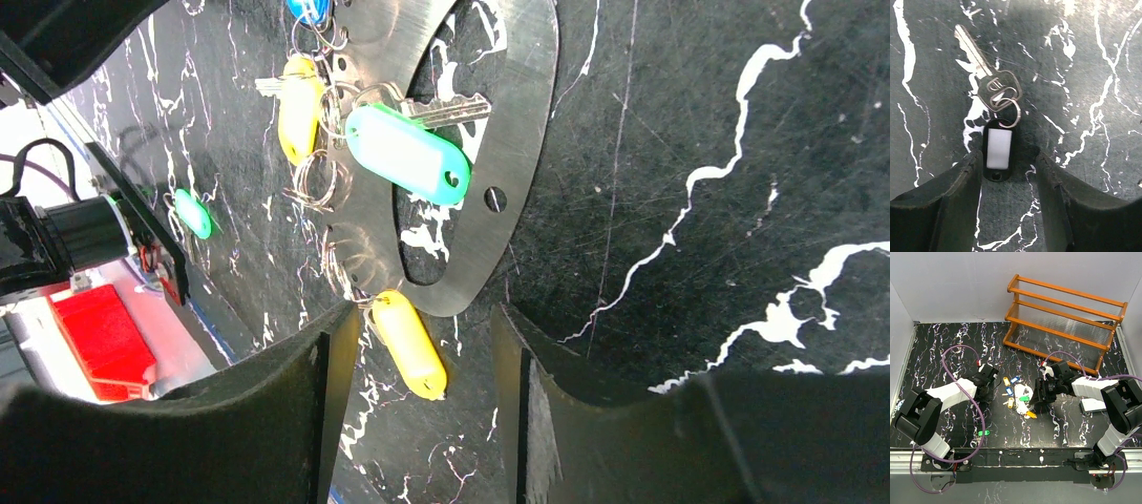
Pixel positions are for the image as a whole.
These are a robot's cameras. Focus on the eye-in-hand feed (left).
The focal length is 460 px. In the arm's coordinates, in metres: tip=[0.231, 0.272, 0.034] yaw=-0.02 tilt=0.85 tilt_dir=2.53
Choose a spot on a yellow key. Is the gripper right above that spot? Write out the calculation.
Yellow key: pixel (410, 346)
Going straight down, the gripper lands at: (460, 289)
Gap right in the image ~ -0.023 m
Gap up in the image ~ -0.034 m
Image right, in the arm's axes = (cos(yaw), sin(yaw)) = (cos(-0.02), sin(-0.02)) = (1.000, -0.020)
Image up, in the arm's axes = (-sin(yaw), cos(yaw)) = (0.020, 1.000)
Move = gap right * image right + gap up * image up = -0.023 * (1.000, -0.020) + (-0.034) * (0.020, 1.000) = (-0.024, -0.034) m
Goal = tip + move = (0.231, 0.272) + (-0.024, -0.034) = (0.207, 0.238) m
Length of the move = sqrt((-0.024)**2 + (-0.034)**2) = 0.042 m
Lined up (within 0.02 m)? 0.042 >= 0.02, so no
